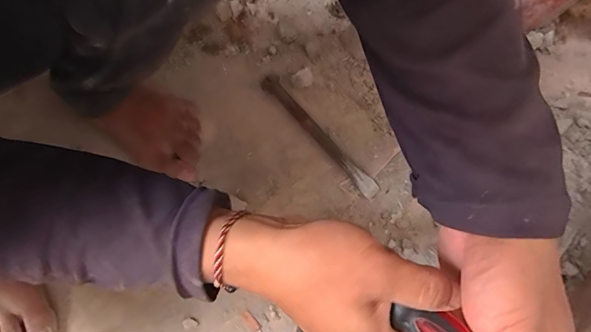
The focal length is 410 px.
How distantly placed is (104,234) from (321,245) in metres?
0.124

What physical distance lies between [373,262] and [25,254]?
0.200 m

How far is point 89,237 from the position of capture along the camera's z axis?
0.771 ft

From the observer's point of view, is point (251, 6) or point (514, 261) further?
point (251, 6)

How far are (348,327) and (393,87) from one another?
14.0cm

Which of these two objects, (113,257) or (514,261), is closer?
(514,261)

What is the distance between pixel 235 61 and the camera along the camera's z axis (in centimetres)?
57.3

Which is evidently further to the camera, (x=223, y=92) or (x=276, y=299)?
(x=223, y=92)

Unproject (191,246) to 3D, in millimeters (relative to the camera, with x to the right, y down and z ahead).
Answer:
(-57, 44, 222)

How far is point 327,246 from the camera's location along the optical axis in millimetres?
211

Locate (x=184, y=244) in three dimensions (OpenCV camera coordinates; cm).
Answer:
(-6.0, 4.3, 22.2)

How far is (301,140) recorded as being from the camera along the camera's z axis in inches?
20.86

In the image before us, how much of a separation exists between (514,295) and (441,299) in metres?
0.037

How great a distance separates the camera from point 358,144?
53.7 centimetres

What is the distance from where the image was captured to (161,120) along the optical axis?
508mm

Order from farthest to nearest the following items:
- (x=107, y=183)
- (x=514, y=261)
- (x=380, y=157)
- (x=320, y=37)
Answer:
(x=320, y=37) → (x=380, y=157) → (x=107, y=183) → (x=514, y=261)

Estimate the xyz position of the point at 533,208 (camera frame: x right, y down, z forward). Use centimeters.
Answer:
(11.8, 2.1, 20.2)

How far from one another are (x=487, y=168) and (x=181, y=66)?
458mm

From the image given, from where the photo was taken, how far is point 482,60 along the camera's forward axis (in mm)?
210

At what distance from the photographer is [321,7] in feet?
2.000

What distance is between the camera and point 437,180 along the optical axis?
0.238 m

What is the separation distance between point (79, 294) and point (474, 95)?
0.441 m

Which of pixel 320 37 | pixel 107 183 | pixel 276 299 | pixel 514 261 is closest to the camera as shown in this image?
pixel 514 261
